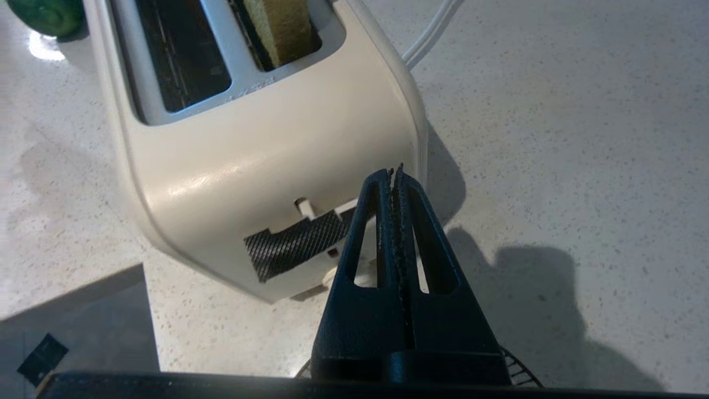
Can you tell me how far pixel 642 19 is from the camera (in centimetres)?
34.0

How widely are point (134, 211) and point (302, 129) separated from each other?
71 millimetres

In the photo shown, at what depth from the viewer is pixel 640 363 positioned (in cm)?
23.9

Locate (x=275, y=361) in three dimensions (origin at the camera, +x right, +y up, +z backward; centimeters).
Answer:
(-6.0, -11.8, -26.4)

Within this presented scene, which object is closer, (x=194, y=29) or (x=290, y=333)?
(x=194, y=29)

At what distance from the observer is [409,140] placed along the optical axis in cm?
13.9

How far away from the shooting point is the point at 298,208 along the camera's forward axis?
0.143 m

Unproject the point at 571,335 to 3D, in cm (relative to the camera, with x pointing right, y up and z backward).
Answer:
(15.3, -9.4, -24.9)

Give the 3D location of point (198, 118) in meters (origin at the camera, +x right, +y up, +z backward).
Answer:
(-0.062, 0.033, -0.140)

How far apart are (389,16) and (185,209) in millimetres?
331

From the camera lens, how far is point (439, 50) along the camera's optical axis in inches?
13.95

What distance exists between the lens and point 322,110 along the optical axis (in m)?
0.135

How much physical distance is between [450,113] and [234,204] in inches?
9.79

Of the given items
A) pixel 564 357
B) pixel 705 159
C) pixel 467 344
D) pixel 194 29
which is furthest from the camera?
pixel 705 159

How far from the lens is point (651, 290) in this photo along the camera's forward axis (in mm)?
254

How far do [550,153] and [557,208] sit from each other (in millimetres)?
51

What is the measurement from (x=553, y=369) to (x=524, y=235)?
0.317 feet

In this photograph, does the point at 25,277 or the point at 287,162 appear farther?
the point at 25,277

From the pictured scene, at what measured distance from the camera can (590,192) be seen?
0.285m

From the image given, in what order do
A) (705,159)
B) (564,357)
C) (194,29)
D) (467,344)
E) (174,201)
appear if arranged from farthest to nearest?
(705,159) → (564,357) → (194,29) → (174,201) → (467,344)

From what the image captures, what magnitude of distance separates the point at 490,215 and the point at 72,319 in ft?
1.192

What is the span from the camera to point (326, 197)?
14.3 cm

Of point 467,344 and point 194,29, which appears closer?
point 467,344
